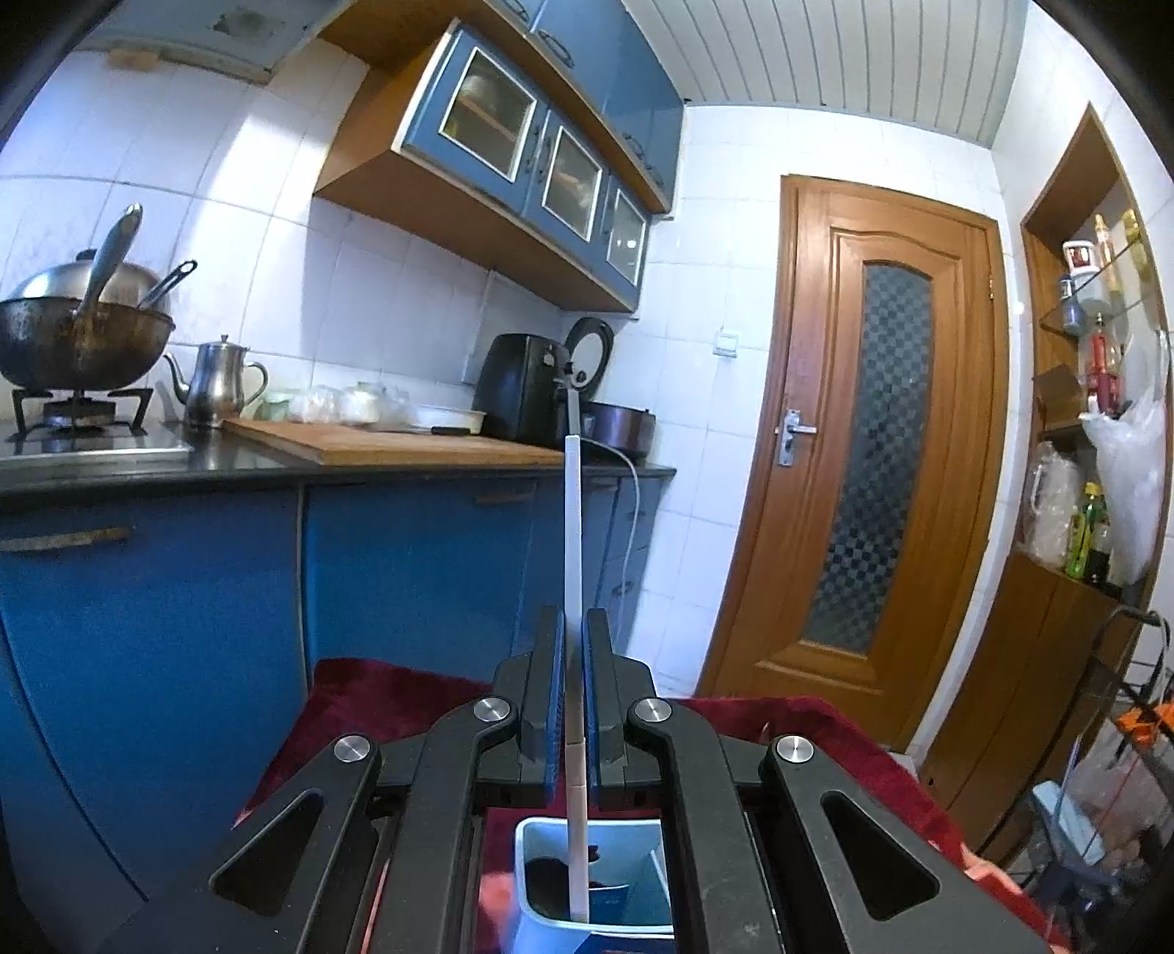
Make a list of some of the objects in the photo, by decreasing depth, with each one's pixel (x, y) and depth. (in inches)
dark cooking pot: [628, 431]; 53.0 in
wooden door: [866, 522]; 47.8 in
black air fryer: [516, 390]; 42.7 in
white plastic bag: [396, 410]; 34.2 in
white plastic bag: [361, 403]; 30.8 in
white plastic bag: [319, 403]; 27.9 in
metal kettle: [214, 394]; 23.2 in
wooden cutting board: [325, 445]; 18.3 in

